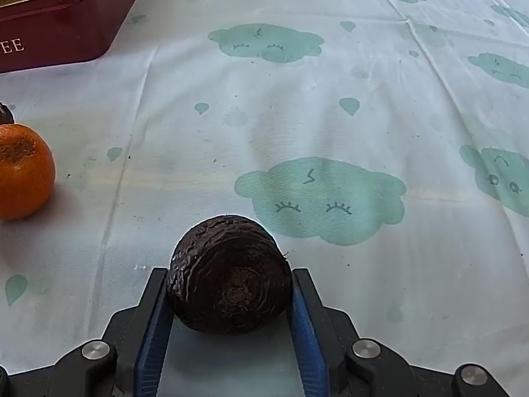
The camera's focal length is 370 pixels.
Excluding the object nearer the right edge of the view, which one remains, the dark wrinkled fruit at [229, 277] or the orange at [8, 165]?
the orange

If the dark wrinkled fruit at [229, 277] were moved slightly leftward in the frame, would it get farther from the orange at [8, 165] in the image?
no

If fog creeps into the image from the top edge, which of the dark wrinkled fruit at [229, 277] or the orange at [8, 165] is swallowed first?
the orange

